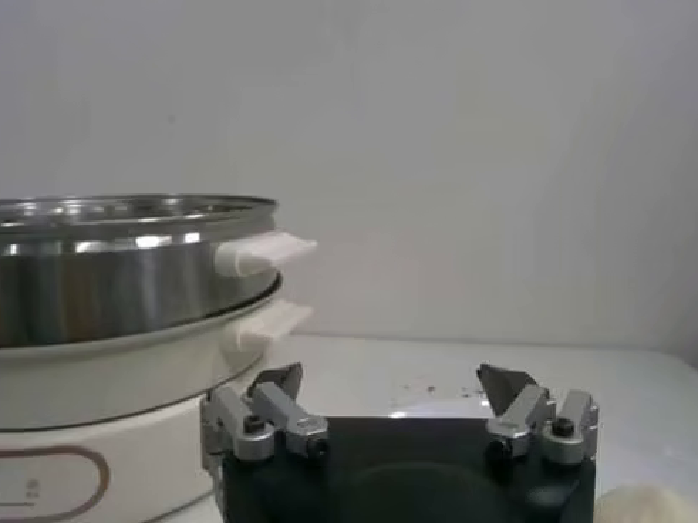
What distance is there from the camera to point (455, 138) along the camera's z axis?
2.090 feet

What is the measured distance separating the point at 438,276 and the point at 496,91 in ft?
0.877

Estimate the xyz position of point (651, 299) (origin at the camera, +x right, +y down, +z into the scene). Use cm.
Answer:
(43.1, 5.3, 63.8)

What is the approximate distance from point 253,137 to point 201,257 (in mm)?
408

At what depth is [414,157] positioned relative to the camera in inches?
25.62

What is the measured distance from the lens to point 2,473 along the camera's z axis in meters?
0.294

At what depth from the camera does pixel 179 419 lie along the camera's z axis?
0.330 m

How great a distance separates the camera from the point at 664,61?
577 millimetres

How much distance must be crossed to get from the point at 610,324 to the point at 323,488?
65.3 cm

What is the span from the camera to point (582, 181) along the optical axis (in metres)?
0.623

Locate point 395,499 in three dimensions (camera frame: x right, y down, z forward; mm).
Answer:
(13, 64, 124)

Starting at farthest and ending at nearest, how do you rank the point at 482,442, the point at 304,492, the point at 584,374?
the point at 584,374 > the point at 482,442 > the point at 304,492

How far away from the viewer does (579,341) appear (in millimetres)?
669

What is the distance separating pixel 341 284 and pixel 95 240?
0.454 m

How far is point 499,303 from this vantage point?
677 millimetres

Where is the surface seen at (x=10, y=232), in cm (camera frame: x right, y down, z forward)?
(-19.2, -1.7, 27.2)

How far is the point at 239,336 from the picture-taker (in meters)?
0.344

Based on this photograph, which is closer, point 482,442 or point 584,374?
point 482,442

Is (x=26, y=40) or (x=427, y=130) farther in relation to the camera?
(x=26, y=40)

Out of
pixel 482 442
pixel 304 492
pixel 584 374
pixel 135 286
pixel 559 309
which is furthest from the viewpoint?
pixel 559 309

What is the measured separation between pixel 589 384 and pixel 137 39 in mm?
784

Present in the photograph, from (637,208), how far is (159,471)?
0.641 m
